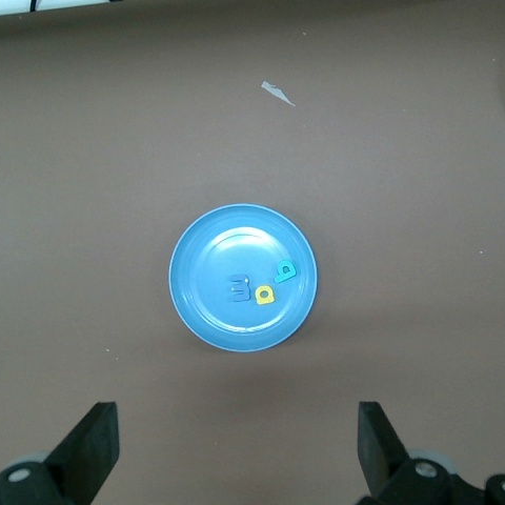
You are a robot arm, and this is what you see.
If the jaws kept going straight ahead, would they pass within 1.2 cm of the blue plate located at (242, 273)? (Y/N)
N
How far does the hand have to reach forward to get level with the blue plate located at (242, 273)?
39.5 cm
